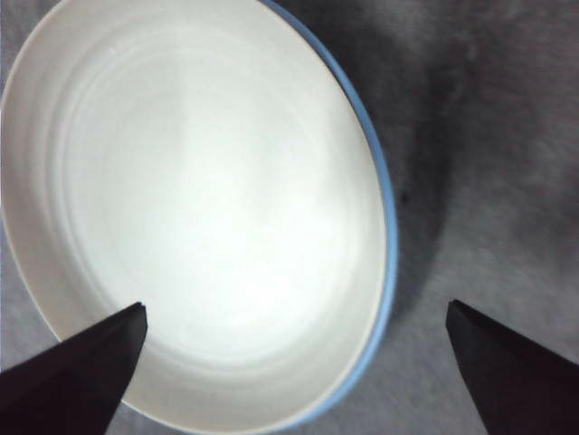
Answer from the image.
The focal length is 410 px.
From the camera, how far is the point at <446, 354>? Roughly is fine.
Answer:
roughly 17 cm
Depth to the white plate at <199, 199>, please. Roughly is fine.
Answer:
roughly 20 cm
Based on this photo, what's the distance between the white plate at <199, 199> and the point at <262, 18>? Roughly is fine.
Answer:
roughly 9 cm
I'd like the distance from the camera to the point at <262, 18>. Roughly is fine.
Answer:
roughly 16 cm
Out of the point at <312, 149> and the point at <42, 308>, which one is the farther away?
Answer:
the point at <42, 308>
